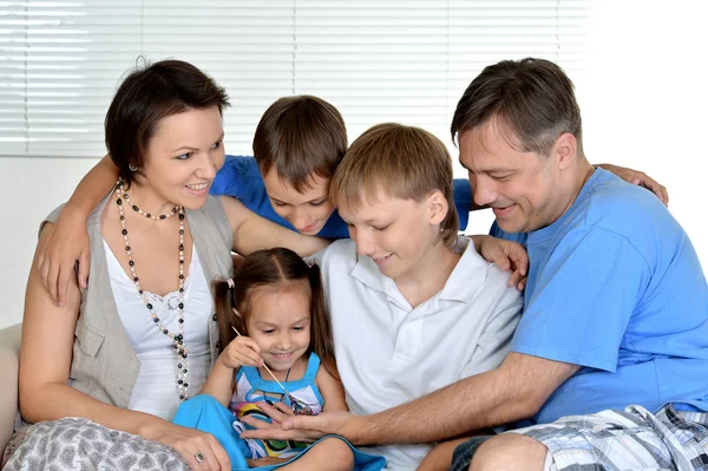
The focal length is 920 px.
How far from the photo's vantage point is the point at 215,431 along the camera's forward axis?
2.12 m

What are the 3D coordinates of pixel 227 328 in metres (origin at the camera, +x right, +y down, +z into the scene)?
(-0.32, 0.24, 2.32)

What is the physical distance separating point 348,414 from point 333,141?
67 cm

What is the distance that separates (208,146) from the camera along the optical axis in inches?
86.2

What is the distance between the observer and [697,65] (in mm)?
4445

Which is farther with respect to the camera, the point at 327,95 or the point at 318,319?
the point at 327,95

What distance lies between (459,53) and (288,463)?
2.98 meters

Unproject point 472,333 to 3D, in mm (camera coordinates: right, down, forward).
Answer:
(279, 230, 2154)

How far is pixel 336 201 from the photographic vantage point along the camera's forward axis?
2.16m

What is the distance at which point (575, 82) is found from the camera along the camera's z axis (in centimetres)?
458

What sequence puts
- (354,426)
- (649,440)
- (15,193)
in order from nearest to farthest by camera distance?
(649,440) < (354,426) < (15,193)

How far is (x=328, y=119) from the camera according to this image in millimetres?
2301

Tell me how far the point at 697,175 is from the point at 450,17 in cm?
144

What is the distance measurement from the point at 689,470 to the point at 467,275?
69cm

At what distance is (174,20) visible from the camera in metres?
4.57

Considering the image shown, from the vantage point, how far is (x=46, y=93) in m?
4.57

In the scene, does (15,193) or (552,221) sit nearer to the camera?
(552,221)

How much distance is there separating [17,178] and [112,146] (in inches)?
99.6

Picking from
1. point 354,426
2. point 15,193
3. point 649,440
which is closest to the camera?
point 649,440

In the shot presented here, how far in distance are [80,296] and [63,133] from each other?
260 cm

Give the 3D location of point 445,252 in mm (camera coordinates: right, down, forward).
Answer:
(223, 40, 2232)

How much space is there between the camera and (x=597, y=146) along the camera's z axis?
454 cm

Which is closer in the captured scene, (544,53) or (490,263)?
(490,263)
